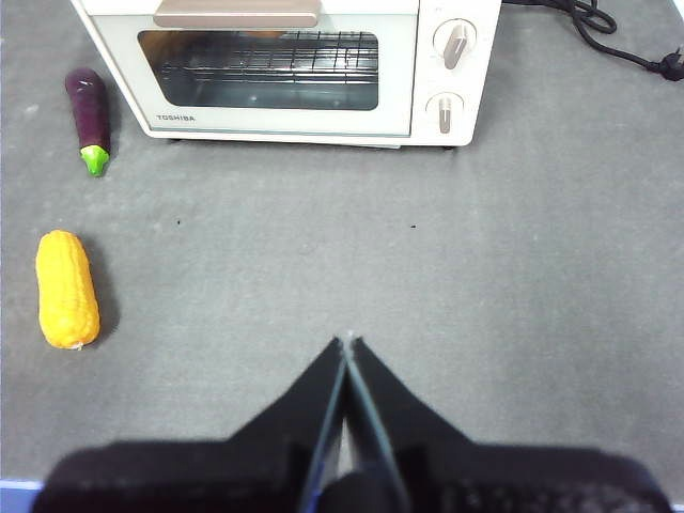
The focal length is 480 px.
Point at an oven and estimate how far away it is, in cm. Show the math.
Pixel: (406, 65)
Opposite edges: (111, 74), (485, 74)
Apparent size = 485 − 111 = 374 px
Physical size ≈ 36.0 cm
Distance from the camera = focal length × physical size ÷ apparent size = 480 × 36.0 ÷ 374 = 46.2 cm
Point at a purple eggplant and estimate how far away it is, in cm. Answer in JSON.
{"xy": [89, 108], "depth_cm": 56.8}
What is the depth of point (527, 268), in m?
0.469
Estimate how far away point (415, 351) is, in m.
0.430
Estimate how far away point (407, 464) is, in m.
0.066
